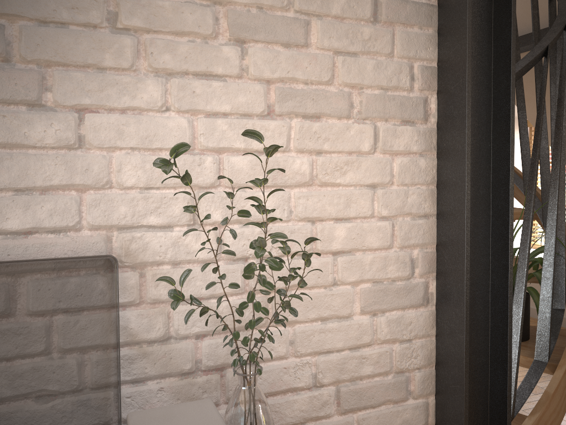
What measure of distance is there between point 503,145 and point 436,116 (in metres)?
0.16

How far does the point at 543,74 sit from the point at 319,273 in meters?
1.08

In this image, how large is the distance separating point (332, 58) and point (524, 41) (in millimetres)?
2785

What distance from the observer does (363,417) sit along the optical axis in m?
1.09

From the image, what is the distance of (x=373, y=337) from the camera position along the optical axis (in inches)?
43.1

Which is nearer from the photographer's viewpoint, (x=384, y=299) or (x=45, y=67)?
(x=45, y=67)

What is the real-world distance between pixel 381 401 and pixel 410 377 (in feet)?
0.30

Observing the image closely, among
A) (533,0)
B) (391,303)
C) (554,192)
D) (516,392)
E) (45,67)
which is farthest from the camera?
(533,0)

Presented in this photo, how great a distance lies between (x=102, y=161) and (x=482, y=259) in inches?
34.1

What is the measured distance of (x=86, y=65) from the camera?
86 cm

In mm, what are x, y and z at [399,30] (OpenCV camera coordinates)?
(262, -362, 1098)

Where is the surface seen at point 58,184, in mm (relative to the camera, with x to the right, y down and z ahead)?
(-389, -12, 847)

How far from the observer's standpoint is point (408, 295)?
1.13 m

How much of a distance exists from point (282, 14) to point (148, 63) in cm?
29

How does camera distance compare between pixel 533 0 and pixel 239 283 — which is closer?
pixel 239 283

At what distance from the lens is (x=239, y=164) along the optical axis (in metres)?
0.97

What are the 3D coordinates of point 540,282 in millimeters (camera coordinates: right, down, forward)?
(890, 314, 1694)

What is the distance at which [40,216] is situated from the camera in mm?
837

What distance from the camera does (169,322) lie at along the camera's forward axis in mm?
926

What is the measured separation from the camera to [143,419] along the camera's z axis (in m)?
0.73

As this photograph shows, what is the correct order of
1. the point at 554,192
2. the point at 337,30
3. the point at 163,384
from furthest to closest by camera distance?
1. the point at 554,192
2. the point at 337,30
3. the point at 163,384

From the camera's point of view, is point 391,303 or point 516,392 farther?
point 516,392

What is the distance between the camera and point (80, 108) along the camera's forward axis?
86 cm
